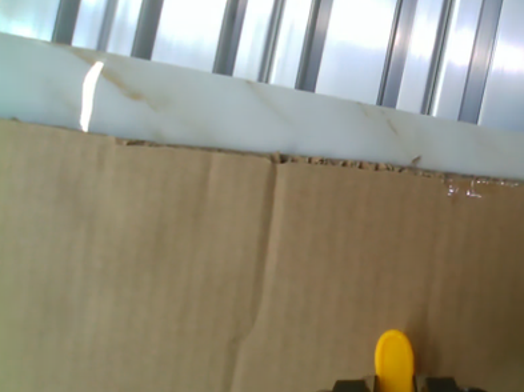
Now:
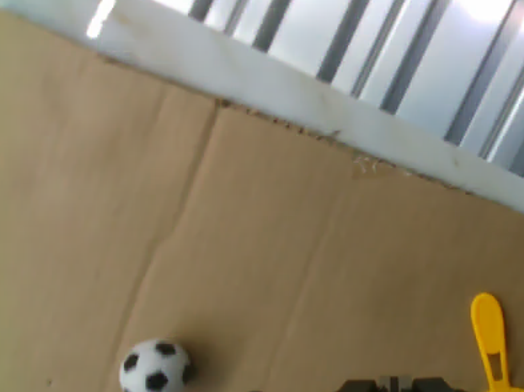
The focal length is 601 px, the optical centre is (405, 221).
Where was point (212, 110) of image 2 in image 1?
[270, 168]
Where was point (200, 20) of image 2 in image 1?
[227, 74]
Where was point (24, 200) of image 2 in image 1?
[60, 335]
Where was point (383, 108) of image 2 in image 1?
[463, 120]
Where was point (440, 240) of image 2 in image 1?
out of view
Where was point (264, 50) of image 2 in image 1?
[309, 90]
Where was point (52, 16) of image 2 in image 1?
[51, 109]
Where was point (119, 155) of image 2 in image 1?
[167, 250]
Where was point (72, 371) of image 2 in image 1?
out of view
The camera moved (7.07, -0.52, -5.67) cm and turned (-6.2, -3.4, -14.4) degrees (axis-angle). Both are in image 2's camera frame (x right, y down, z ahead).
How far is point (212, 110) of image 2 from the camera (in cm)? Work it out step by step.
Same point in image 1: (270, 168)
Lens distortion: small
Corrected for the turn = (270, 168) rotated by (6.2, 3.4, 14.4) degrees = (330, 75)
Disparity in x = 330 − 212 = 118 px
Pixels from centre = 330 − 405 = -75 px
Depth = (focal length × move right − pixels from centre × move ahead) / disparity = (601 × 7.07 − (-75) × (-5.67)) / 118 = (4249.07 − 425.25) / 118 = 3823.82 / 118 = 32.4 cm
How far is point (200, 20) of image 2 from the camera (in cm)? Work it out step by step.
Same point in image 1: (227, 74)
Lens distortion: small
Corrected for the turn = (227, 74) rotated by (6.2, 3.4, 14.4) degrees = (310, -31)
Disparity in x = 310 − 200 = 110 px
Pixels from centre = 310 − 405 = -95 px
Depth = (focal length × move right − pixels from centre × move ahead) / disparity = (601 × 7.07 − (-95) × (-5.67)) / 110 = (4249.07 − 538.65) / 110 = 3710.42 / 110 = 33.7 cm
